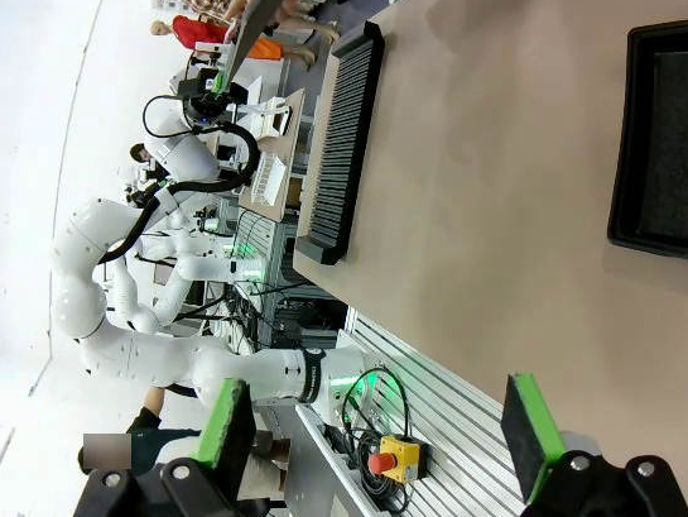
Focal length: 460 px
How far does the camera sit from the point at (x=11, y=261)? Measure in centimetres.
420.7

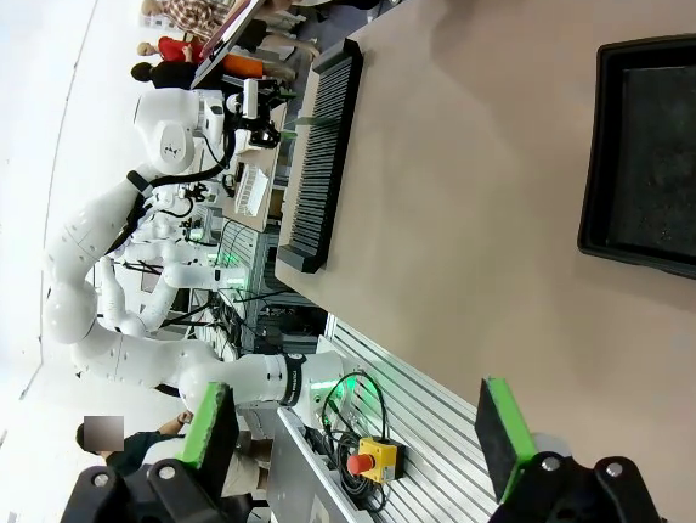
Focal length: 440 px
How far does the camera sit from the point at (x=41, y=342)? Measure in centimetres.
438.6

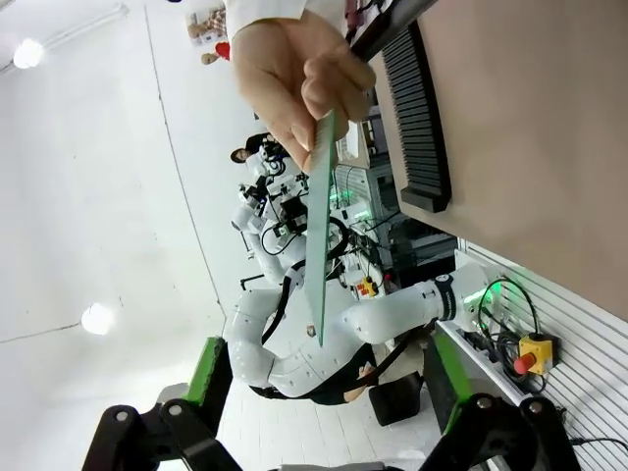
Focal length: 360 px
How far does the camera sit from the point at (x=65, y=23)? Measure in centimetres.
349.4

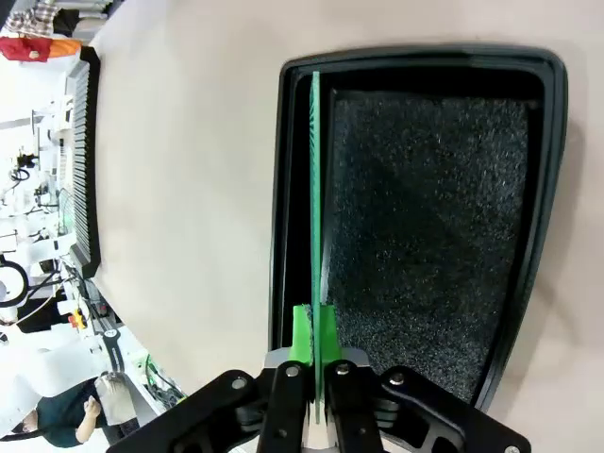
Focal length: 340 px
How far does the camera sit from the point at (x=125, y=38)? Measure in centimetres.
41.7

